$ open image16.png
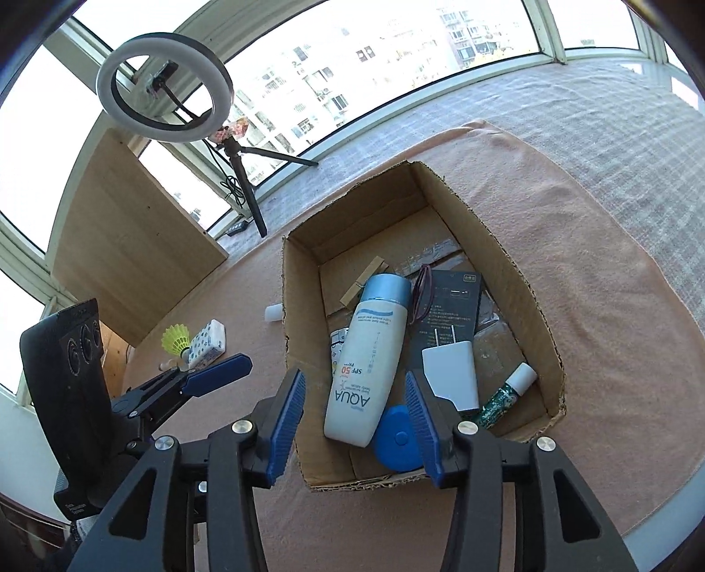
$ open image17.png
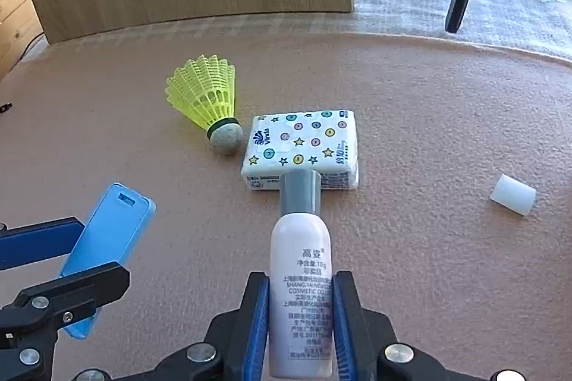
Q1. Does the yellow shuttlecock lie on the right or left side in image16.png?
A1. left

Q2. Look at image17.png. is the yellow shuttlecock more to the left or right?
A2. left

